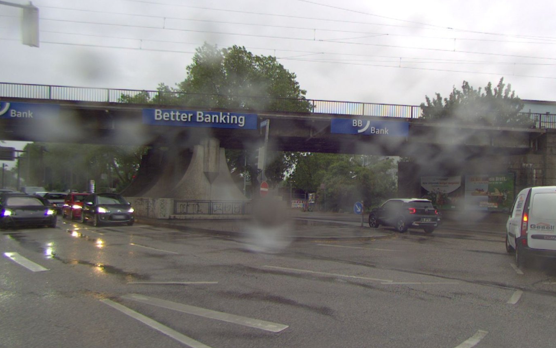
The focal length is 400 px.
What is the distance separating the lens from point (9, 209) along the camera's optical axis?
1809 centimetres

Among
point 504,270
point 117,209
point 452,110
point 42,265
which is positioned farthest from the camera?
point 452,110

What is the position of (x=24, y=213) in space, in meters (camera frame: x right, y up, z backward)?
(-10.52, -1.63, -17.95)

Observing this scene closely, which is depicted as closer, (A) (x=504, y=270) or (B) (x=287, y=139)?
(A) (x=504, y=270)

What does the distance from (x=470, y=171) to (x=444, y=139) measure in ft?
14.4

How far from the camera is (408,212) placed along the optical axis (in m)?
18.0

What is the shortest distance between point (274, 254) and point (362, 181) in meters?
31.7

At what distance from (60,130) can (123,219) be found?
13151 millimetres

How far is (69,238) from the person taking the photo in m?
13.3

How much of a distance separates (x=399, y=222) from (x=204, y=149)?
42.0 feet

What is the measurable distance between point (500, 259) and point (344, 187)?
3111 cm

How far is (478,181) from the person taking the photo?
2805 centimetres

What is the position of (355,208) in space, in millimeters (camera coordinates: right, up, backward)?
(3764, -1576, -19134)

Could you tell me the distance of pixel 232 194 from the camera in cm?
2650

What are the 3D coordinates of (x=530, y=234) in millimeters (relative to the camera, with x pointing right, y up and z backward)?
(5266, -1209, -7831)

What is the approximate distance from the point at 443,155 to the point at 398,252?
24.4 meters

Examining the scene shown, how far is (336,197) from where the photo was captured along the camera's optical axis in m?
42.0

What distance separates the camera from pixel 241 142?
105ft

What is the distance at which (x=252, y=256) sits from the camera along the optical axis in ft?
31.7

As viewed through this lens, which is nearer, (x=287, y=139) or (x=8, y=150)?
(x=287, y=139)

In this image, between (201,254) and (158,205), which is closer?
(201,254)

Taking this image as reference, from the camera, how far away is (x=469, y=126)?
25420 millimetres

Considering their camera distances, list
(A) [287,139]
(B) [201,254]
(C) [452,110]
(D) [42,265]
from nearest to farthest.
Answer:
(D) [42,265], (B) [201,254], (A) [287,139], (C) [452,110]
